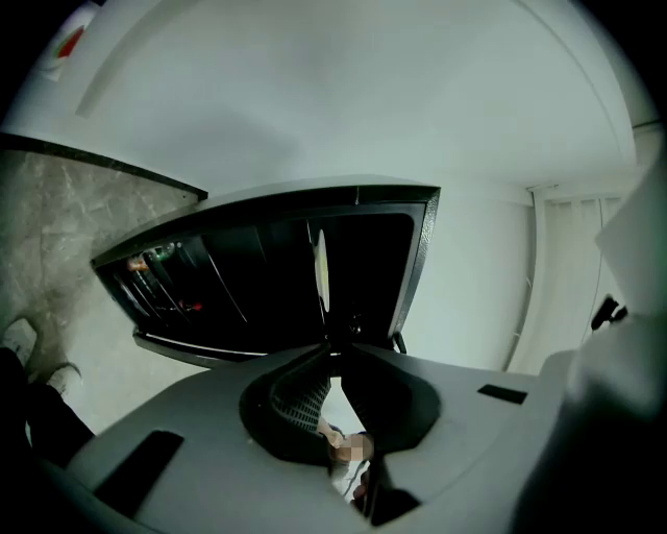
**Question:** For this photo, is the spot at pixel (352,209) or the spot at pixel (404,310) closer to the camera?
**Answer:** spot at pixel (352,209)

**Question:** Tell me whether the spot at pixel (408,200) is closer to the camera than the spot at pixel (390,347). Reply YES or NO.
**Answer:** YES

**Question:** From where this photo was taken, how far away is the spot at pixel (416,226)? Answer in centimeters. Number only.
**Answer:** 19.0

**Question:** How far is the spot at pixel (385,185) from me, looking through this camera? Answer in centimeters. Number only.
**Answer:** 16.0

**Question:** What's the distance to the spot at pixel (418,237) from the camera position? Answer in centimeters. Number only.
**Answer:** 19.9

